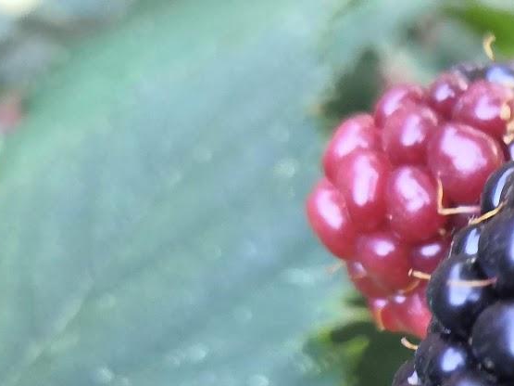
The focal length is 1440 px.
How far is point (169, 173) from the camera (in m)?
0.092
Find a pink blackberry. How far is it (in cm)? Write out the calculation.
Pixel: (416, 181)
Edges: (351, 279), (494, 64)
Size in pixels = √((494 − 351)² + (279 − 64)²) = 258 px
Actual size ≈ 1.3 cm
Distance = focal length × actual size ÷ size in pixels = 1440 × 1.3 ÷ 258 = 7.3 cm
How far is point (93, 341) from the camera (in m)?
0.088
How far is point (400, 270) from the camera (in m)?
0.073
